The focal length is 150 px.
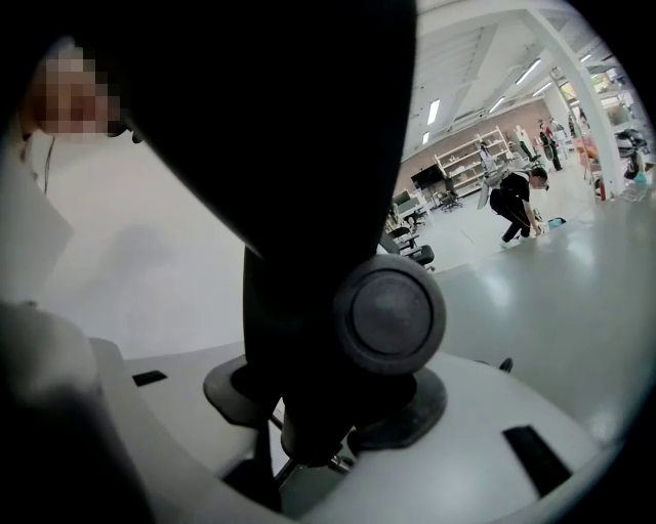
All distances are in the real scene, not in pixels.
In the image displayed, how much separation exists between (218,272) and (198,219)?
0.999ft

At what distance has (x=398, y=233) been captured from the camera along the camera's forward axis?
8.338 ft

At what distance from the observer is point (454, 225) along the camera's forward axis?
3113mm

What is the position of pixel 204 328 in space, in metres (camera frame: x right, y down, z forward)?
(-0.551, 0.303, 0.537)

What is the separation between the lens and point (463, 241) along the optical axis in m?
2.339

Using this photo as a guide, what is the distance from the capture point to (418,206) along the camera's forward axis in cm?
377.3

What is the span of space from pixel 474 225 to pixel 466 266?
83.24 inches

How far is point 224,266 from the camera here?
69.9 centimetres

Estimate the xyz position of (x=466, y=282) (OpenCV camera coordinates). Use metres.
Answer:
(1.290, 0.227, 1.184)

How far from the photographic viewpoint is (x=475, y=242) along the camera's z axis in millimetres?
2080

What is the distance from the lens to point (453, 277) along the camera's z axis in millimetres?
1364

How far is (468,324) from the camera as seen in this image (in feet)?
2.738

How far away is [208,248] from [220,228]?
0.134 m

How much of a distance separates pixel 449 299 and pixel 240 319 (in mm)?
1587
